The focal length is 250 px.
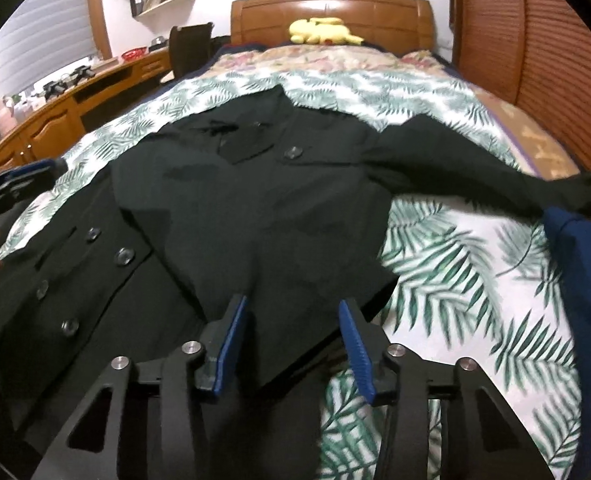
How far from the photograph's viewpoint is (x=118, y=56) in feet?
3.901

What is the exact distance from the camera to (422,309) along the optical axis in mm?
155

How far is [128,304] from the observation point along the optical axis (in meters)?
0.166

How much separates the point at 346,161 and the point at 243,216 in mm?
137

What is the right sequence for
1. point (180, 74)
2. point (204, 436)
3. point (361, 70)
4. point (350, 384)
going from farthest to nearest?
1. point (180, 74)
2. point (361, 70)
3. point (350, 384)
4. point (204, 436)

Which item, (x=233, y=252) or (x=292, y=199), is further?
(x=292, y=199)

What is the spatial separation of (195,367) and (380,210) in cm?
20.3

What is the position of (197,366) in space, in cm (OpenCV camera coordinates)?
(-3.2, 4.1, 7.0)

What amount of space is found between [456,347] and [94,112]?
176.4cm

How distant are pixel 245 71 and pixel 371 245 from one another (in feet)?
3.630

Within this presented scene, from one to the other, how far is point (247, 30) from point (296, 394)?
2.069 metres

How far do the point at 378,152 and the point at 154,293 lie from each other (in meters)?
0.260

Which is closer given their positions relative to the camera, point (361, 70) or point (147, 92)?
point (361, 70)

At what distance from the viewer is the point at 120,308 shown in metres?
0.162

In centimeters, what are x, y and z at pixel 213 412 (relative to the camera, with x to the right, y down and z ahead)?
(-4.4, 9.4, 10.6)

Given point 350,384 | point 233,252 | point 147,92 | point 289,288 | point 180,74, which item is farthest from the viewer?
point 147,92

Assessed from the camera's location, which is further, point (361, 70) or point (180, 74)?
point (180, 74)

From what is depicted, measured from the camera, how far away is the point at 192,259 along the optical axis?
0.583 ft

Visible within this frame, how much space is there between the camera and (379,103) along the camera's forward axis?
0.464 meters

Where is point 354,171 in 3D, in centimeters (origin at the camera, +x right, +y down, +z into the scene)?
(6.3, -7.2, 25.3)

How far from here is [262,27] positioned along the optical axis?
131.1 cm

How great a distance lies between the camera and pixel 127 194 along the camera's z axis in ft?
0.878

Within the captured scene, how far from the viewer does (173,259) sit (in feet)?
0.599
